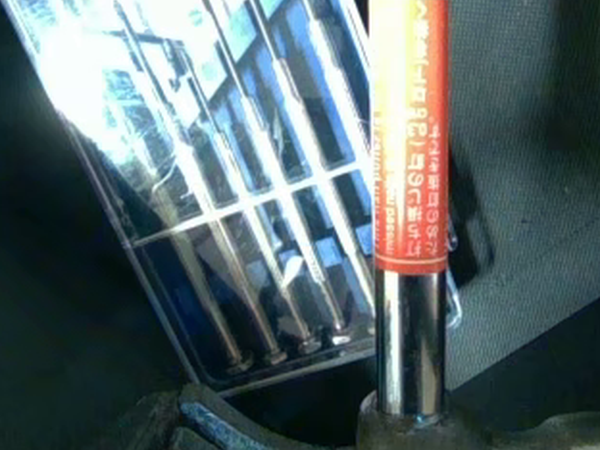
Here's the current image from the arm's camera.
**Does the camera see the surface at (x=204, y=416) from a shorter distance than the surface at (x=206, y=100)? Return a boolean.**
True

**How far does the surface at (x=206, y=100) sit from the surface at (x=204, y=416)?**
Approx. 7.8 centimetres

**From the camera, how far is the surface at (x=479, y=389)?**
Approx. 15.8 centimetres

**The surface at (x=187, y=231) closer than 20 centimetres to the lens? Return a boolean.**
True

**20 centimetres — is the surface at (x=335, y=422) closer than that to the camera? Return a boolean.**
True

